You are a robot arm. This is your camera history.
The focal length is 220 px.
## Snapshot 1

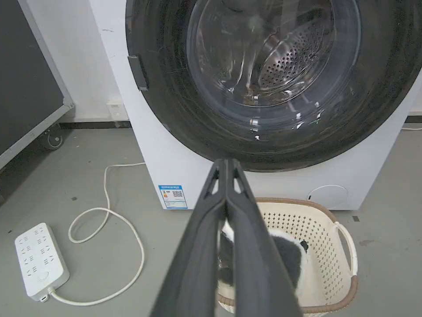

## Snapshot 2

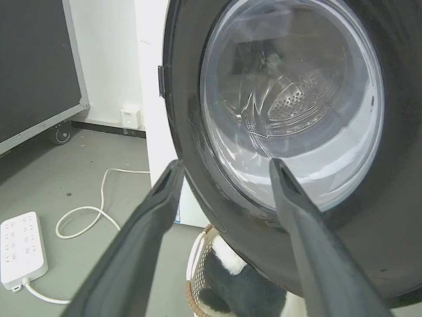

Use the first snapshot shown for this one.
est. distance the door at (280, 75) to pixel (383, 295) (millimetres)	569
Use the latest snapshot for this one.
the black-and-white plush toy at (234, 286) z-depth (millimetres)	468
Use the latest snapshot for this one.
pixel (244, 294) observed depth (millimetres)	447
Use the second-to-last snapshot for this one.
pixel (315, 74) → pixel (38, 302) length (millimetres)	863
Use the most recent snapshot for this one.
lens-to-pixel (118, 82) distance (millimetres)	1099
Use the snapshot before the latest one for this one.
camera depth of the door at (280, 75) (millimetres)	428
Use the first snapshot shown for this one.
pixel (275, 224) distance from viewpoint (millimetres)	565
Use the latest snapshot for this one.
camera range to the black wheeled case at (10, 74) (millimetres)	784
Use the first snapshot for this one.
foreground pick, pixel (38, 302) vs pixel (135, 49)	pixel (135, 49)
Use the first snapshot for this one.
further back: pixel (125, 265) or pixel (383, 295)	pixel (125, 265)
